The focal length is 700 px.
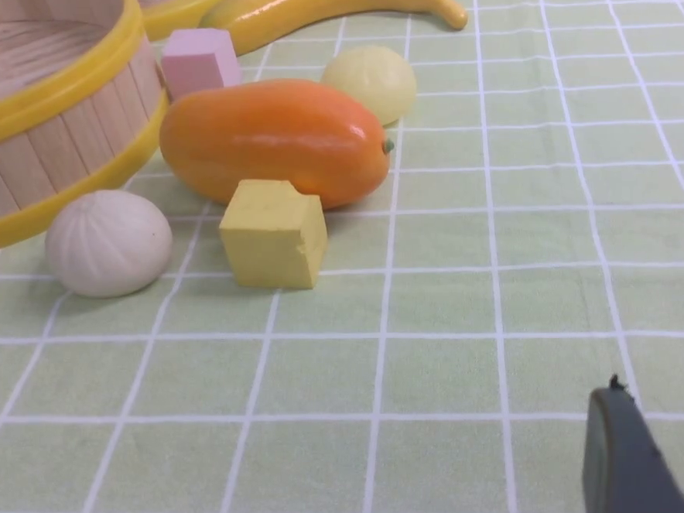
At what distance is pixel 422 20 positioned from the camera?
1.643 feet

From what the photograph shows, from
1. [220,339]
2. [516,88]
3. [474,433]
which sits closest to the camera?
[474,433]

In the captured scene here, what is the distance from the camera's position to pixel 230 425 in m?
0.268

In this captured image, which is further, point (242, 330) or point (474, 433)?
point (242, 330)

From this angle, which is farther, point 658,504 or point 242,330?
point 242,330

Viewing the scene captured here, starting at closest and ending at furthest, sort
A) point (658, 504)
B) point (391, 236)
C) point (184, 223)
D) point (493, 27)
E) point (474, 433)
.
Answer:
1. point (658, 504)
2. point (474, 433)
3. point (391, 236)
4. point (184, 223)
5. point (493, 27)

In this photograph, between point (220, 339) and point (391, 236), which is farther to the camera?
point (391, 236)

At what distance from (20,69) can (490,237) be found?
1.016 ft

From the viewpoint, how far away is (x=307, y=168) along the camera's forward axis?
321 millimetres

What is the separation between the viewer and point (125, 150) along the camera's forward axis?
0.389 m

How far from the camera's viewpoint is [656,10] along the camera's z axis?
47.4 cm

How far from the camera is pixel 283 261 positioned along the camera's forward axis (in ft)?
1.006

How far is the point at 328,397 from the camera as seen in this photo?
271 millimetres

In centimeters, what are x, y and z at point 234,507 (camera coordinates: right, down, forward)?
(-3.6, 8.6, 24.3)

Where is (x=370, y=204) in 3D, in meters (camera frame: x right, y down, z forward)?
(0.014, -0.026, 0.355)

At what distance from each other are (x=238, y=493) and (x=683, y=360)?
17.3 cm

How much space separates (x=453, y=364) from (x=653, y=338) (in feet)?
0.265

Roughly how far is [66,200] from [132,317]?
0.090 metres

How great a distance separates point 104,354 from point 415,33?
1.009 ft

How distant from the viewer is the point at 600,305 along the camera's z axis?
28.6 cm

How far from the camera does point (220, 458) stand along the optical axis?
0.258 metres

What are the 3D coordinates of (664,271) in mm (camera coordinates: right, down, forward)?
(141, 7, 295)

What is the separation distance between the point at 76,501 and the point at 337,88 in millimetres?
244
